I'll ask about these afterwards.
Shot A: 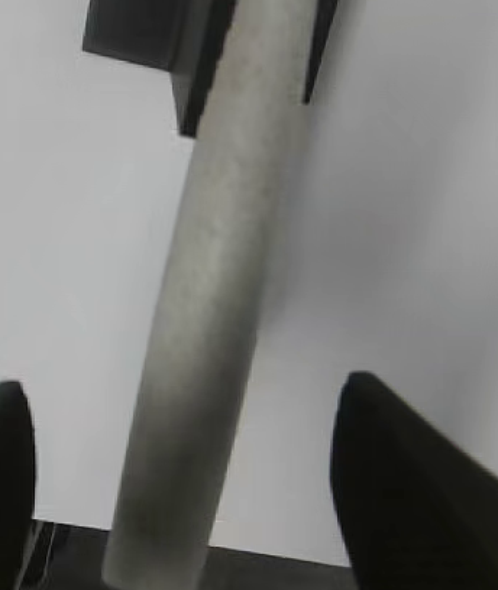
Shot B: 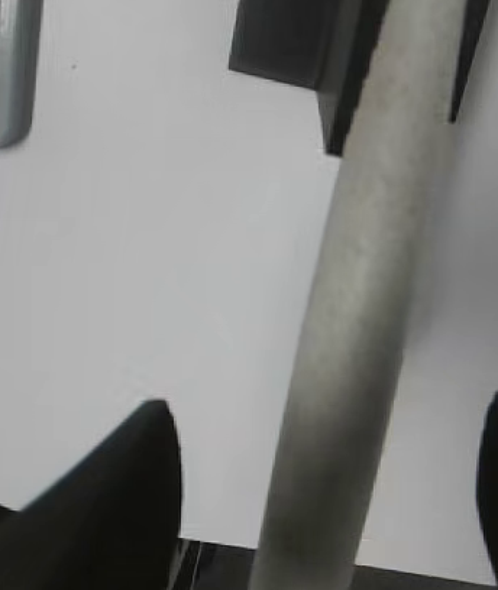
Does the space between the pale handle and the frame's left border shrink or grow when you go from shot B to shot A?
shrink

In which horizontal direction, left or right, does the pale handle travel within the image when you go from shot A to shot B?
right

